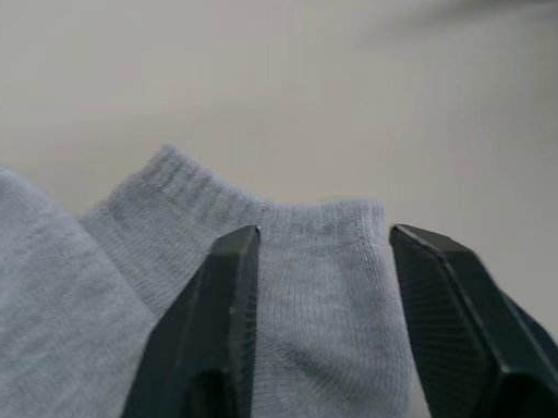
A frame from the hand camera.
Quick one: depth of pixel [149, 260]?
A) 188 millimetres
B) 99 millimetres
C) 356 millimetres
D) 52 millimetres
B
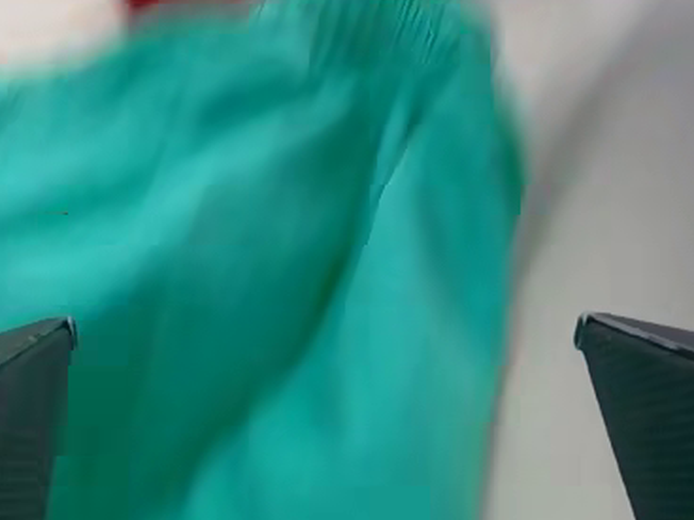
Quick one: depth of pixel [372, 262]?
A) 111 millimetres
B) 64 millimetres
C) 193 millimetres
C
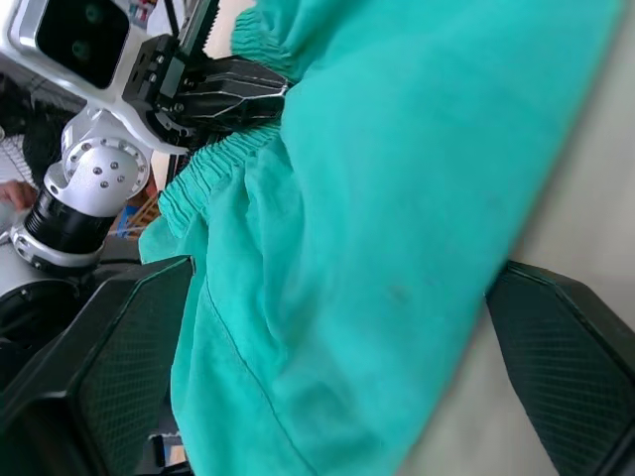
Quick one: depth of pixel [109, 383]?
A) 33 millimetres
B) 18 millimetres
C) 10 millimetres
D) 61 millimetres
D
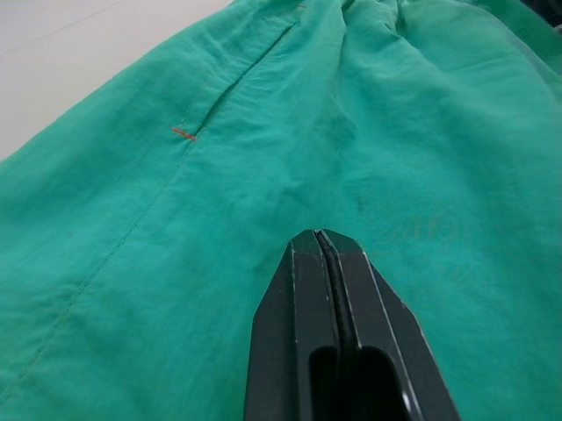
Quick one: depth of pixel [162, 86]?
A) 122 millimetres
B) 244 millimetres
A
